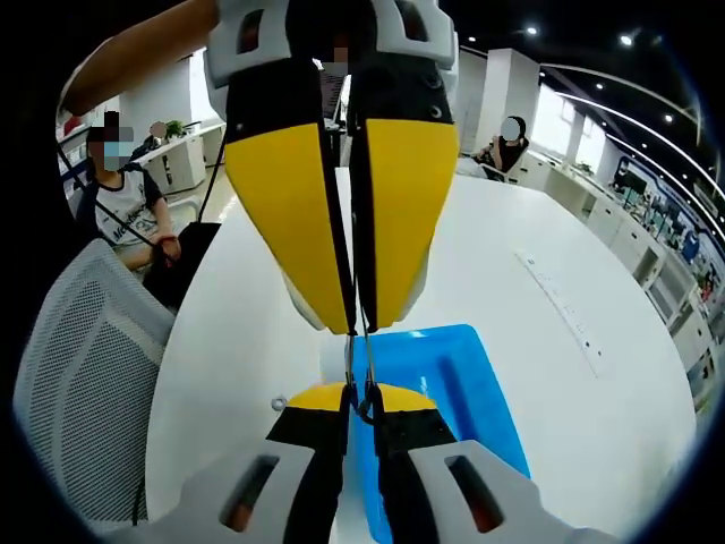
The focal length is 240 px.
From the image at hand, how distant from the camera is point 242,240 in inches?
14.78

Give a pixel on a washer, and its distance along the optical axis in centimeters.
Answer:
(278, 401), 19.2 centimeters

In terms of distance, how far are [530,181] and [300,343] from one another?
3435mm

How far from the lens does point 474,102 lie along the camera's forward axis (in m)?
3.045

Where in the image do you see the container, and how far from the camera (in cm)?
(459, 387), 20.7 cm

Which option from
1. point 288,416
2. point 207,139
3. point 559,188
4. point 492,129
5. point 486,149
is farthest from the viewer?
point 492,129

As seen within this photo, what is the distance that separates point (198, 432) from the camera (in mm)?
150

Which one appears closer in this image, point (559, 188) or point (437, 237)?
point (437, 237)

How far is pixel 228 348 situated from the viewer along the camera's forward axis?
22.7cm

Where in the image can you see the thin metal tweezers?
(349, 360)

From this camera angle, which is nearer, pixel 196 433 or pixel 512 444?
pixel 512 444

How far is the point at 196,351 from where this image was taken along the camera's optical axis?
215 millimetres

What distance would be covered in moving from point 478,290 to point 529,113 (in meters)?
4.593

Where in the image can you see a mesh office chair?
(92,363)

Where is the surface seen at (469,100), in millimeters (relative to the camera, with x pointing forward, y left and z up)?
(3042, -1838, 3091)

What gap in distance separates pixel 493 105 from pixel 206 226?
13.972 ft

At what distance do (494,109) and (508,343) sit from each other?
13.938 feet

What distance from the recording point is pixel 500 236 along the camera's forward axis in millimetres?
446

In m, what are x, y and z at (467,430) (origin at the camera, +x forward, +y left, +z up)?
(0.176, -0.096, -0.143)

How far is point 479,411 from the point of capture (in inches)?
6.81

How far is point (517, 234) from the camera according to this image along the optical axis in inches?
18.35
